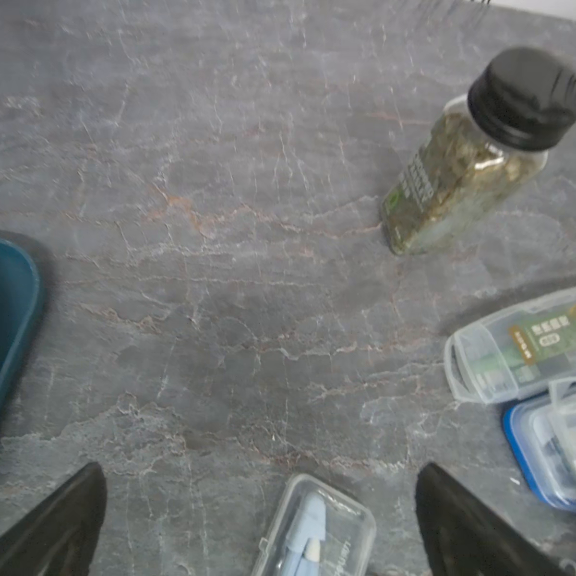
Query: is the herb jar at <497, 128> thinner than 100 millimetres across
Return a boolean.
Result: true
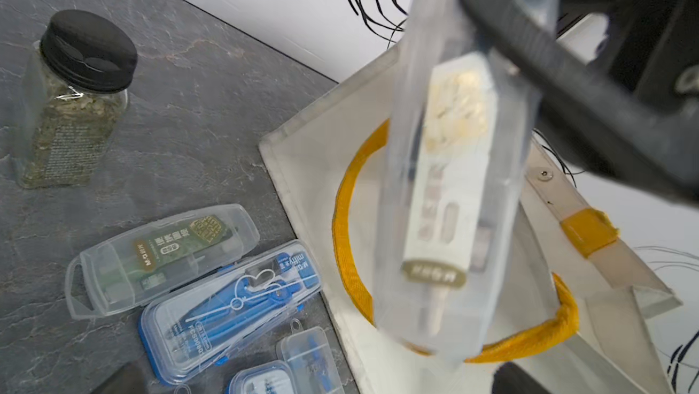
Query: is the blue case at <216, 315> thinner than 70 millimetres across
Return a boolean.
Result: true
